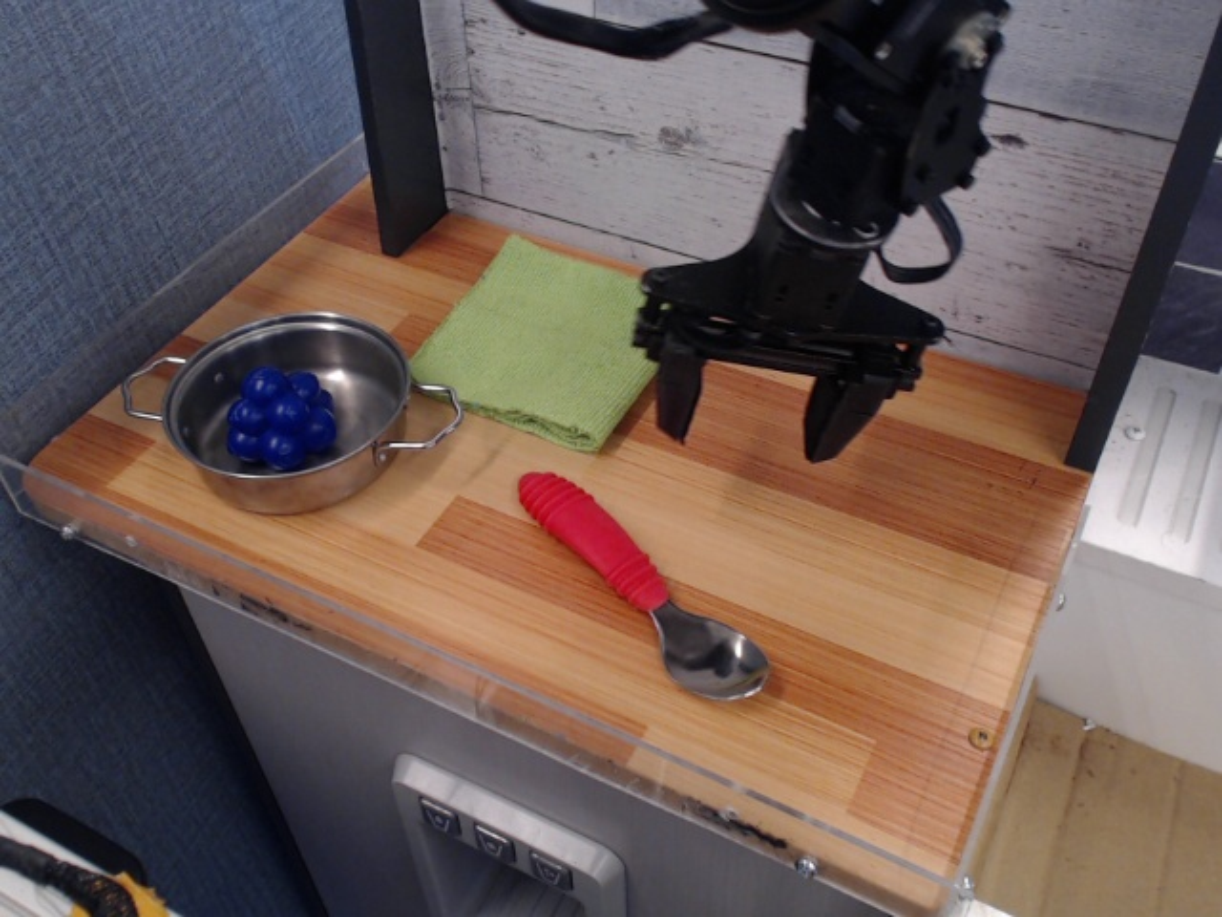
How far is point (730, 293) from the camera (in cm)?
38.4
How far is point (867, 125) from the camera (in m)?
0.32
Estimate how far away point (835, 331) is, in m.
0.38
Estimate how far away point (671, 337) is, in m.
0.39
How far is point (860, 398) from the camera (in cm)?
40.1
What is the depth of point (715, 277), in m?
0.39
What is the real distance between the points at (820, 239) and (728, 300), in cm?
4.9
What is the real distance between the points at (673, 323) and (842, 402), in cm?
6.6
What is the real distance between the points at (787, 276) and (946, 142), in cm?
6.4
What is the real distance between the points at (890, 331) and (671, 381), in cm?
7.5
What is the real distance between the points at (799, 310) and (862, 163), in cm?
6.2
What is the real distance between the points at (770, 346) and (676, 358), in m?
0.03
